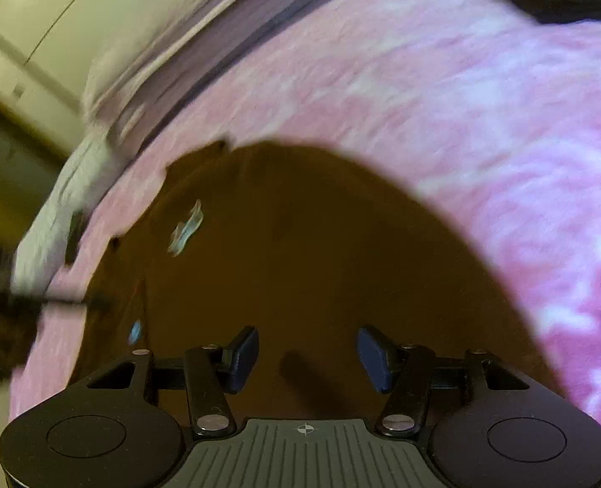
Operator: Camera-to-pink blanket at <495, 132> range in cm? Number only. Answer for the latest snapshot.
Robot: 16.3
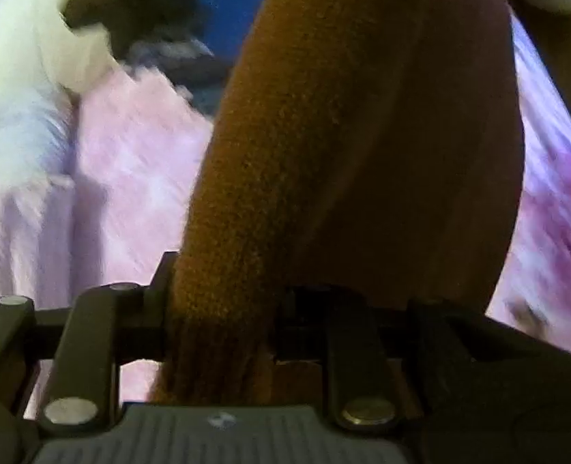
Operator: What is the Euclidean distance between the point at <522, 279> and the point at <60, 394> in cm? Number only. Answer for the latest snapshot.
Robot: 41.3
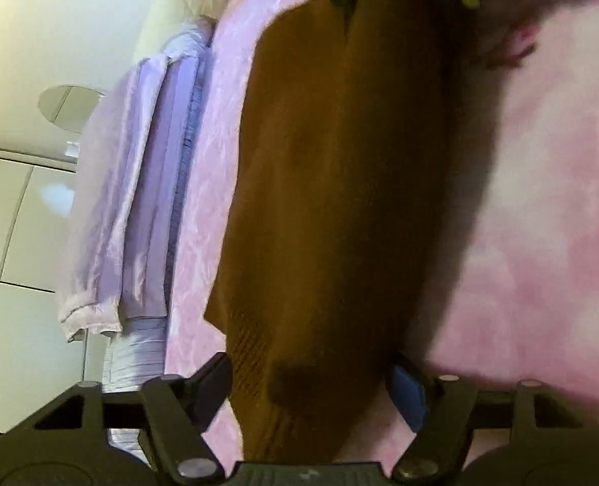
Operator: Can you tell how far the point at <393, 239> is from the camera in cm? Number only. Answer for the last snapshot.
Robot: 14.5
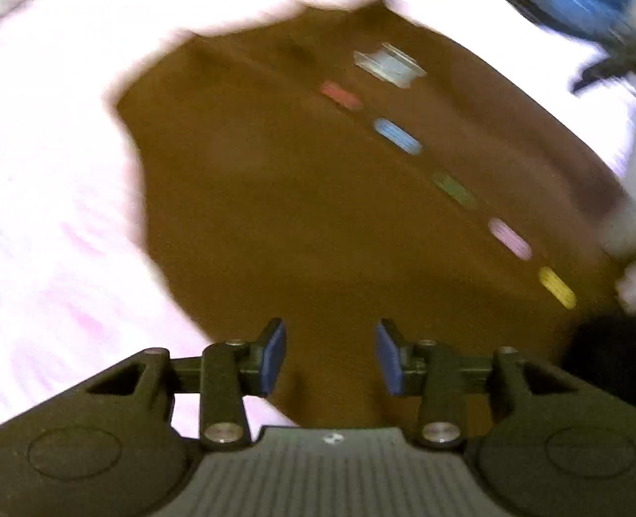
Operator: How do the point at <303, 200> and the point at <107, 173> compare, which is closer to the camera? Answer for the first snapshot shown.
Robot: point at <303, 200>
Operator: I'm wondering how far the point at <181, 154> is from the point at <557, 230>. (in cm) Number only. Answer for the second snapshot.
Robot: 55.8
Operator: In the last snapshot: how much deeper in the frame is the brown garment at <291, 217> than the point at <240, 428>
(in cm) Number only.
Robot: 23.4
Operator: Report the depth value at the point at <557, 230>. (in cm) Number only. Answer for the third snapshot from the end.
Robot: 39.3
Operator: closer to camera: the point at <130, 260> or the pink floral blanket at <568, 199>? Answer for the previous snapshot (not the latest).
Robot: pink floral blanket at <568, 199>
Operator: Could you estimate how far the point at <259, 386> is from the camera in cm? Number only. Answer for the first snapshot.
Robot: 15.7
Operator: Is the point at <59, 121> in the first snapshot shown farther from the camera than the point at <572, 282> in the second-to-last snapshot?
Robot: yes
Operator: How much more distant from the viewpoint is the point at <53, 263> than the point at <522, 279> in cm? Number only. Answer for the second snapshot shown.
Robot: 41.4
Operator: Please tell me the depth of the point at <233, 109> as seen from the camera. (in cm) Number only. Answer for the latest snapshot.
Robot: 33.7
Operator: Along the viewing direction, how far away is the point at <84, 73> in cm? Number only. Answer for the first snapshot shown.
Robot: 152.5
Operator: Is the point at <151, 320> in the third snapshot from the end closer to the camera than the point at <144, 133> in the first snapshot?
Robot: yes
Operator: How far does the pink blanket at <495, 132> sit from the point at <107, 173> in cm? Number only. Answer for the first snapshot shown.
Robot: 76.8
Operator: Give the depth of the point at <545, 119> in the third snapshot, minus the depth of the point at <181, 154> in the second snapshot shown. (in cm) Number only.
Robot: -64.5
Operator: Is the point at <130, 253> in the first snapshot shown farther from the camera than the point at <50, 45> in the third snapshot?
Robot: no
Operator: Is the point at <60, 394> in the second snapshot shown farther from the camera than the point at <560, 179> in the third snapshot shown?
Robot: no
